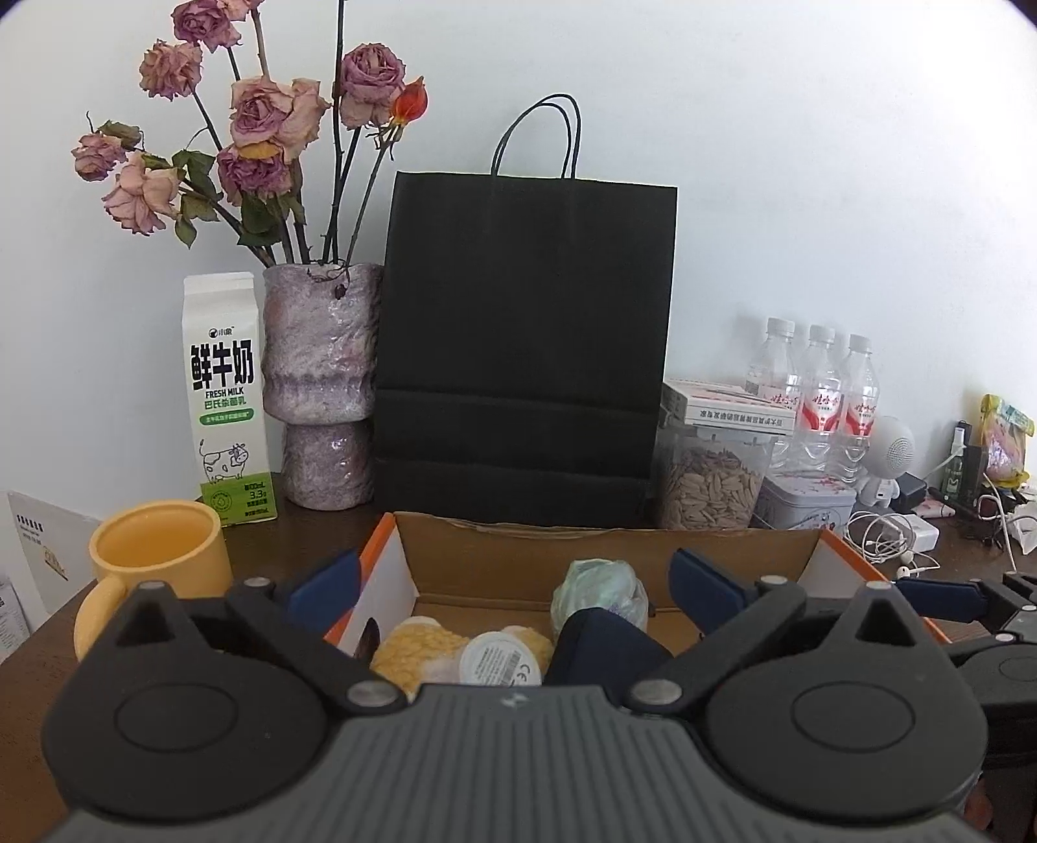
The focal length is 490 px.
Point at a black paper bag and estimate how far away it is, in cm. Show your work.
Pixel: (525, 344)
Edge pixels: (382, 296), (667, 320)
Apparent size = √((667 − 382)² + (320 − 296)²) = 286 px
Actual size ≈ 24.9 cm
Distance from the camera = focal length × actual size / apparent size = 490 × 24.9 / 286 = 42.7 cm
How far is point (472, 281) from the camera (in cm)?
40.3
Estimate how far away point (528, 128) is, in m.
0.445
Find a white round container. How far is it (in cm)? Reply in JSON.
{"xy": [500, 659], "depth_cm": 18.7}
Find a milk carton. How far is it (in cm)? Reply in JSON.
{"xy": [224, 396], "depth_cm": 37.1}
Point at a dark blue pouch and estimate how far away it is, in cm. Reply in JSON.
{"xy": [597, 649], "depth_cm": 20.5}
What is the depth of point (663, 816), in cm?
3.7
